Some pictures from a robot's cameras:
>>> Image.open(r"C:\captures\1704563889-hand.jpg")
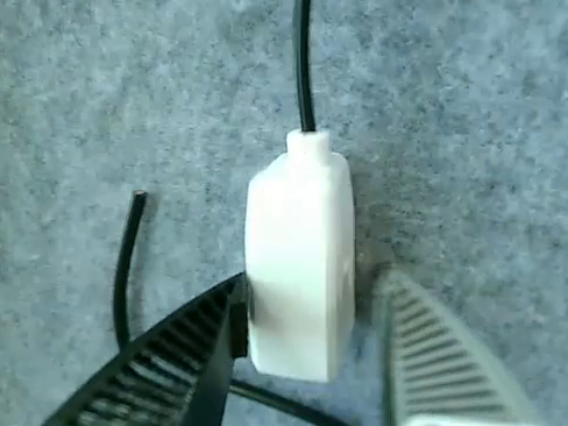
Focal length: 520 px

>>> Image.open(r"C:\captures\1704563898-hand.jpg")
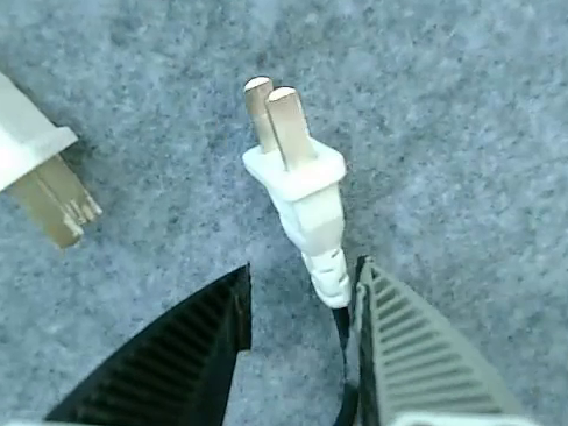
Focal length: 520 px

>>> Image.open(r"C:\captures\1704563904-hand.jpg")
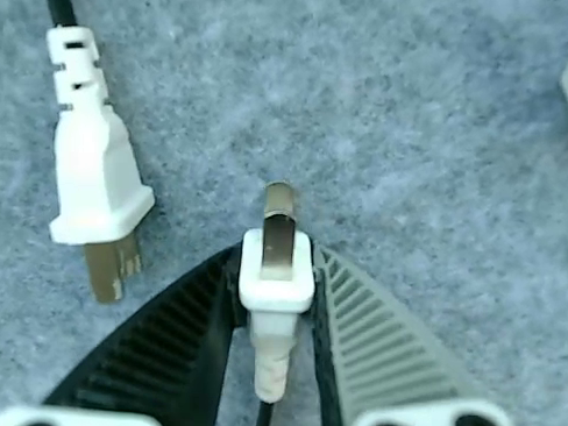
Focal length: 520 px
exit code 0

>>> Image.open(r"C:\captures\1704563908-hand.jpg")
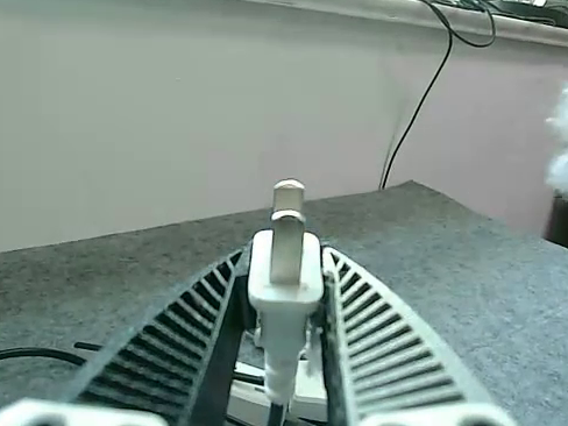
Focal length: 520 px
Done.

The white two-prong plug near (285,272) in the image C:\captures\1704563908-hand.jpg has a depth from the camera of 4.5 in.
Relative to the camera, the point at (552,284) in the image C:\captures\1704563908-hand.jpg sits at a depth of 23.7 in.
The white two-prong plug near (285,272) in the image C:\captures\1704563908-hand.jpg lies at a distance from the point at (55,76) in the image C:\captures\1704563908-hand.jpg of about 16.4 in.
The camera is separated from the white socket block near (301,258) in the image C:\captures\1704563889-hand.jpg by 4.6 in.
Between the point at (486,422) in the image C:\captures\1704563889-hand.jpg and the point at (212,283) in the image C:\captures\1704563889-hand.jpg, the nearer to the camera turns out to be the point at (486,422) in the image C:\captures\1704563889-hand.jpg.
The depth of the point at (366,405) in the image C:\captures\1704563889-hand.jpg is 6.3 in.
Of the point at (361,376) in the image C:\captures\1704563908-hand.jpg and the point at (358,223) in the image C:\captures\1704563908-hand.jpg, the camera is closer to the point at (361,376) in the image C:\captures\1704563908-hand.jpg.
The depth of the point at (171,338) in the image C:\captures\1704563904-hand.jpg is 3.9 in.
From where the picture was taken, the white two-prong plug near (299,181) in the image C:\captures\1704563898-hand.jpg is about 4.6 in away.
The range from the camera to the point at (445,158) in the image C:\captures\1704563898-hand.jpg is 5.3 in.
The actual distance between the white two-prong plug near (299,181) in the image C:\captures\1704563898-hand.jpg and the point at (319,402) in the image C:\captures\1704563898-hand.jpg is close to 3.4 in.
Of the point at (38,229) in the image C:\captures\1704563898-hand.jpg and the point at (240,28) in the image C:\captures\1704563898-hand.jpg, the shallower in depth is the point at (240,28) in the image C:\captures\1704563898-hand.jpg.
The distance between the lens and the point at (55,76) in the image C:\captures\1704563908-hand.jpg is 17.9 in.
